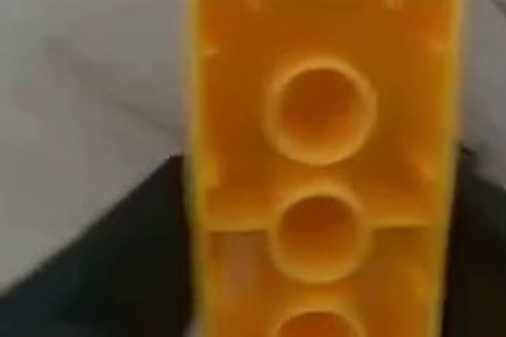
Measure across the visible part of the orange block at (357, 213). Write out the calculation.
Actual size ~ 3.1 cm
Opposite edges: (190, 213), (449, 213)
Size in pixels = 449 - 190 = 259 px
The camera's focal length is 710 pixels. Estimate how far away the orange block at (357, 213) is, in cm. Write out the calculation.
Distance = focal length * actual size / size in pixels = 710 * 3.1 / 259 = 8.5 cm
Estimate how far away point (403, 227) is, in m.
0.086
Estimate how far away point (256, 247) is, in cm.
8.7
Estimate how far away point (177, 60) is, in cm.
10.2
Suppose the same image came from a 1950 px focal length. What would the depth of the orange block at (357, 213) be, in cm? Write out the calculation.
Distance = focal length * actual size / size in pixels = 1950 * 3.1 / 259 = 23.3 cm
